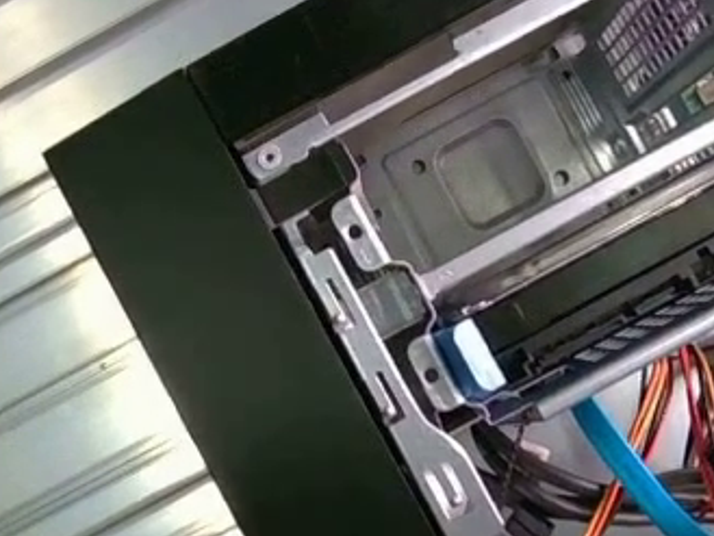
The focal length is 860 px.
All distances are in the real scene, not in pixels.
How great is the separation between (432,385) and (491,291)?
2.8 cm

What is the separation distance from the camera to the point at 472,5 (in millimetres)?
178

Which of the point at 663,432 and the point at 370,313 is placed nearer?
the point at 370,313

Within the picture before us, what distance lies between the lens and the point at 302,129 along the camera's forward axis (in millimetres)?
184

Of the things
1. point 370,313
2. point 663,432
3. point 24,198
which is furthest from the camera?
point 24,198

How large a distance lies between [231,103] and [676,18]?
0.506ft

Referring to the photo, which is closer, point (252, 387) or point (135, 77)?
point (252, 387)

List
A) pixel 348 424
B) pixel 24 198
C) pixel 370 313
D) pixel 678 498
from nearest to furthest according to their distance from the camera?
pixel 348 424, pixel 370 313, pixel 678 498, pixel 24 198

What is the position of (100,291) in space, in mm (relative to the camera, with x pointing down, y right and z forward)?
(10, -107, 356)

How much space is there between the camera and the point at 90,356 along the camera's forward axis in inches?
13.96

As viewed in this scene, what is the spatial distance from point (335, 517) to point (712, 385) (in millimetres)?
175

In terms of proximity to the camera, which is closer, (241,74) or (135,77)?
(241,74)

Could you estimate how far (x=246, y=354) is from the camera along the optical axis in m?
0.176

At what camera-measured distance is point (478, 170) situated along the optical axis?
346mm

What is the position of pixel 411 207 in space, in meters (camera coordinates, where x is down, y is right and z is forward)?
(-0.024, 0.022, 0.346)

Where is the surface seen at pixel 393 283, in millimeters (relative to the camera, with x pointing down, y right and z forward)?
(4, 8, 197)

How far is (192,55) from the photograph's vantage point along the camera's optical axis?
0.360 meters

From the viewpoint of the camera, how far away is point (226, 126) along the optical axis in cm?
17.9

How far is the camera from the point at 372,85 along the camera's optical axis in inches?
7.20

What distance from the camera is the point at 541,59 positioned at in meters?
0.348

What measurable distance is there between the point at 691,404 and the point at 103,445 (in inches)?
9.05

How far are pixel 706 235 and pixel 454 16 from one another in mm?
75

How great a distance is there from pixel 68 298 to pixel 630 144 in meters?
0.237
